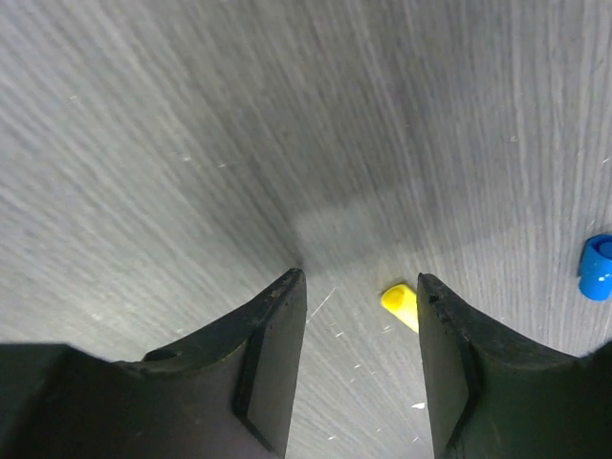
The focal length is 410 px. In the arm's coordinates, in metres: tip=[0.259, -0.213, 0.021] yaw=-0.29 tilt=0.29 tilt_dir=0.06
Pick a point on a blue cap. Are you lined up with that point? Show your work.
Blue cap: at (606, 251)
Where the gripper would land: (353, 264)
Gap right in the picture ~ 0.107 m
Gap up in the picture ~ -0.010 m (measured in the arm's xy plane; from this camera angle, the point appears above the landing spot)
Picture right, in the arm's axes = (cos(yaw), sin(yaw)) = (cos(-0.29), sin(-0.29)) = (0.958, -0.286)
Picture up, in the arm's axes = (-sin(yaw), cos(yaw)) = (0.286, 0.958)
Move = gap right * picture right + gap up * picture up = 0.107 * (0.958, -0.286) + (-0.010) * (0.286, 0.958) = (0.100, -0.040) m
Goal = tip + move = (0.259, -0.213) + (0.100, -0.040) = (0.359, -0.253) m
Distance to move = sqrt(0.100**2 + (-0.040)**2) = 0.108 m
Lined up (within 0.02 m)? 0.108 >= 0.02, so no
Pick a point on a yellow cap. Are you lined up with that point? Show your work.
Yellow cap: at (398, 300)
Where the gripper would land: (353, 264)
Gap right in the picture ~ 0.017 m
Gap up in the picture ~ -0.021 m
Picture right, in the arm's axes = (cos(yaw), sin(yaw)) = (cos(-0.29), sin(-0.29)) = (0.958, -0.286)
Picture up, in the arm's axes = (-sin(yaw), cos(yaw)) = (0.286, 0.958)
Move = gap right * picture right + gap up * picture up = 0.017 * (0.958, -0.286) + (-0.021) * (0.286, 0.958) = (0.010, -0.025) m
Goal = tip + move = (0.259, -0.213) + (0.010, -0.025) = (0.269, -0.238) m
Distance to move = sqrt(0.010**2 + (-0.025)**2) = 0.027 m
Lined up (within 0.02 m)? 0.027 >= 0.02, so no
